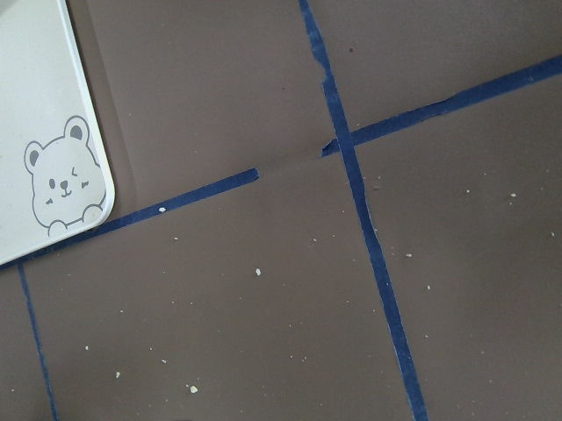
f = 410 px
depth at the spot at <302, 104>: 29.3 centimeters
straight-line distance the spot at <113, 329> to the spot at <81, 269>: 7.0 centimeters
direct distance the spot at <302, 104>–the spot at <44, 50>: 29.3 centimeters
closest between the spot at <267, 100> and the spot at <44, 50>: The spot at <267, 100>
